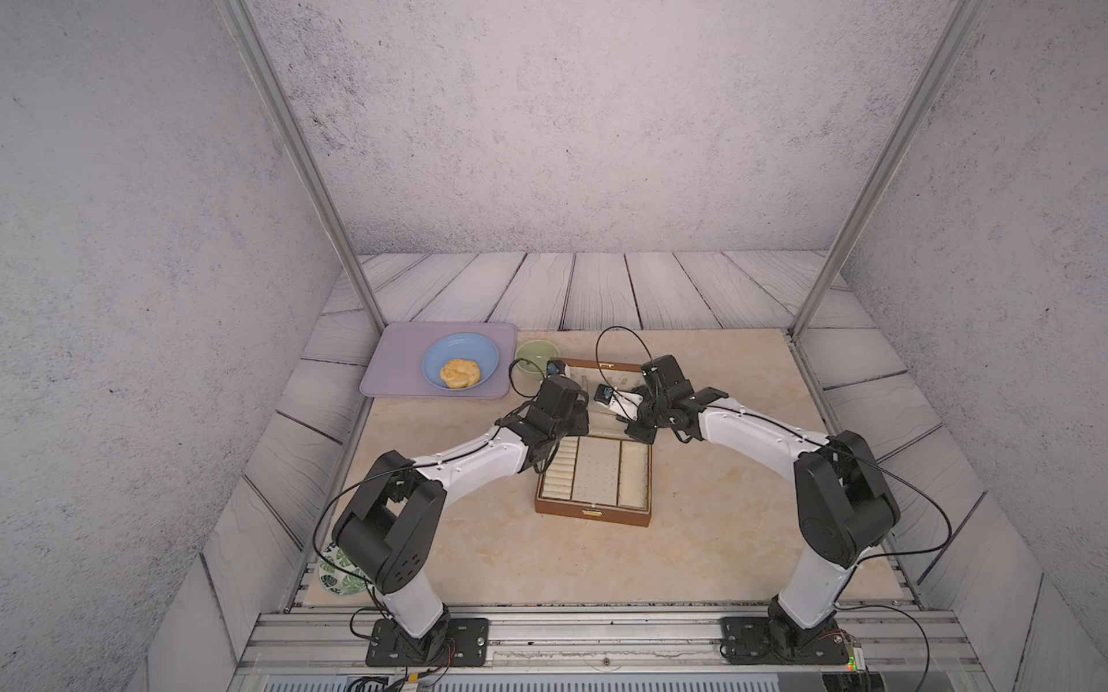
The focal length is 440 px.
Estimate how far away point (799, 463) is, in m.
0.493
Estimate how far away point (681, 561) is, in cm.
84.2
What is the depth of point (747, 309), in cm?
121.6
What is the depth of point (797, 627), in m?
0.633
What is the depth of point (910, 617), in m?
0.690
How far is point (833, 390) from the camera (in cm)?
111.7
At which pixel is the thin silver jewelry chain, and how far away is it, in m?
(479, 512), 0.903 m
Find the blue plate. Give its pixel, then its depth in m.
(456, 345), 1.190 m
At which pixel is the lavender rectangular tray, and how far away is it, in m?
(405, 345), 1.205 m
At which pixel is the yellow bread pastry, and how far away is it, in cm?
(458, 373), 109.6 cm
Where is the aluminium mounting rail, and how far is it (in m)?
(662, 640), 0.758 m
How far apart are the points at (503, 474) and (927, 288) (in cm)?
85.3
